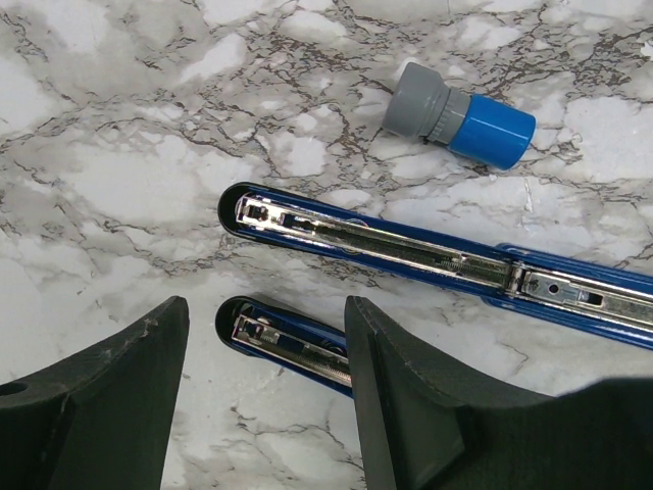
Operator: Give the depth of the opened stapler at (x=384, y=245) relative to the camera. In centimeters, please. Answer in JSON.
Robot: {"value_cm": 21.1}
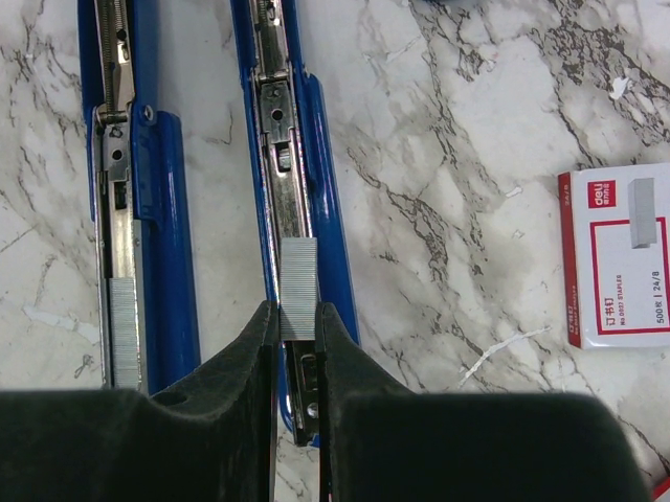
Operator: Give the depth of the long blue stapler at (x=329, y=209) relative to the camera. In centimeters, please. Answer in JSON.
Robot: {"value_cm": 17.4}
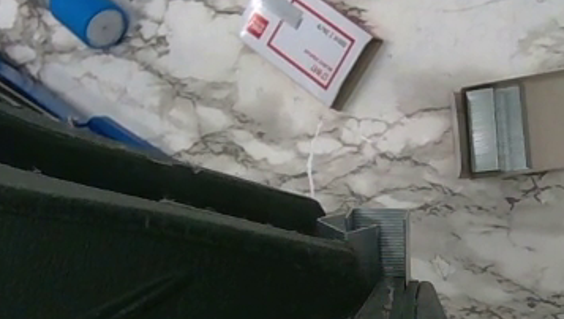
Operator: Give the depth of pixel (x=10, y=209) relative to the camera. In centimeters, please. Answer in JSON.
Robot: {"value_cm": 12.0}
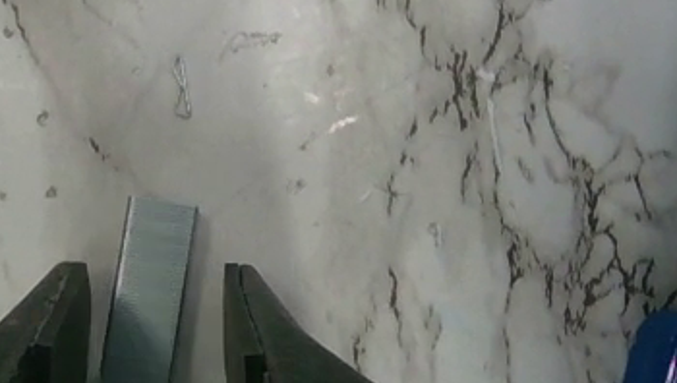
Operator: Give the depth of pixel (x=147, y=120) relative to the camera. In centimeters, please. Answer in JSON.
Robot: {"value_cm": 15.7}
